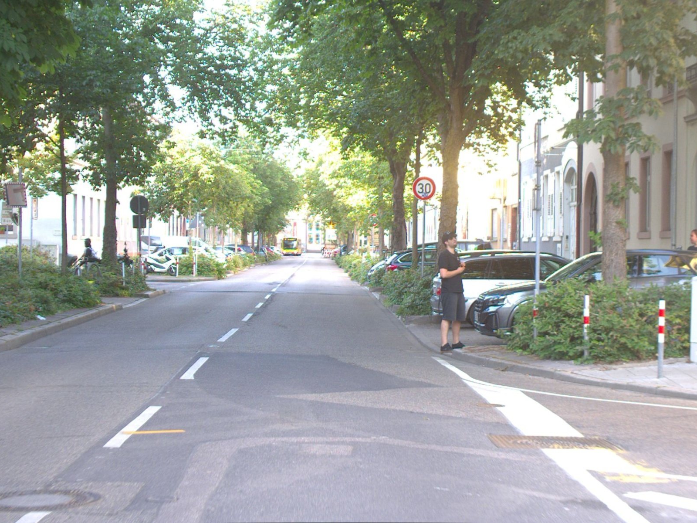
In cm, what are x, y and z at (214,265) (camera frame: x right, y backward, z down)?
(-628, -6981, 17)

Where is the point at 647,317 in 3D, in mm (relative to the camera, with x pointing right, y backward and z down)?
(3933, -19672, 732)

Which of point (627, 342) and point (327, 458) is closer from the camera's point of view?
point (327, 458)

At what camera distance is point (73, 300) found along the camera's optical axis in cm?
3250

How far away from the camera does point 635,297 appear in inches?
799

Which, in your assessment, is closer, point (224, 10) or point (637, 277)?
point (637, 277)

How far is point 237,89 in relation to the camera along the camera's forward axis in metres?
44.0

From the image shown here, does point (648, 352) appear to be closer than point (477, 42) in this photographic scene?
Yes

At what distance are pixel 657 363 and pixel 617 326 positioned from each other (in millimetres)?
704

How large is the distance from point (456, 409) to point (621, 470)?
13.5 ft

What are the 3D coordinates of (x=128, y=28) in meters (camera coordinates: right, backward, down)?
(-4.90, -33.25, -5.15)

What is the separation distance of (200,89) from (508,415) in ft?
111

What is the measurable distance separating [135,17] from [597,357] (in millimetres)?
17101

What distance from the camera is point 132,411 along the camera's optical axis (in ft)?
46.1

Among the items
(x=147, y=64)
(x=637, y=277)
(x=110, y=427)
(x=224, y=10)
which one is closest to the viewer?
(x=110, y=427)

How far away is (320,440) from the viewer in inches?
473

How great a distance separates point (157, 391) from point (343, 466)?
19.1 feet

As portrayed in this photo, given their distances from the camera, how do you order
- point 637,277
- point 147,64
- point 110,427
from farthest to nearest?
point 147,64 → point 637,277 → point 110,427

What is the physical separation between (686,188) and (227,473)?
25541 millimetres

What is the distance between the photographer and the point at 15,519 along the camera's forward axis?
28.2ft

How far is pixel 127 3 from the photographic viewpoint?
34214 mm

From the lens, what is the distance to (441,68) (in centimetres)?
3357

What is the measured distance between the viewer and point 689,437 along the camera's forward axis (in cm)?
1280
